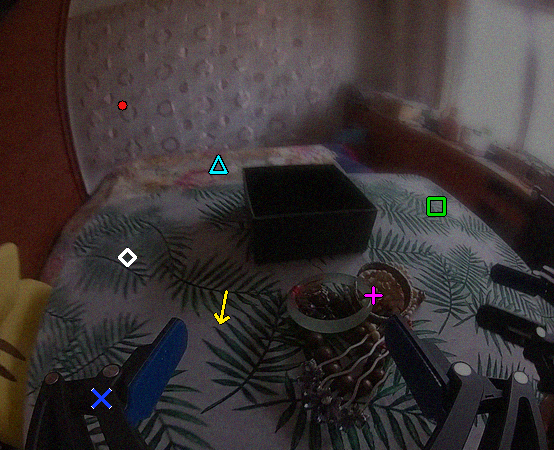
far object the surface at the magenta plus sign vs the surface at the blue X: surface at the magenta plus sign
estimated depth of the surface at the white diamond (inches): 10
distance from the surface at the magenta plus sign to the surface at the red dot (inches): 88
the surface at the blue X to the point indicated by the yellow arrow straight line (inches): 6
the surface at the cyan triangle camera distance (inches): 51
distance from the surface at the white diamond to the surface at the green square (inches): 19
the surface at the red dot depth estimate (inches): 62
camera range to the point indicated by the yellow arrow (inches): 8
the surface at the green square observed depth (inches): 15
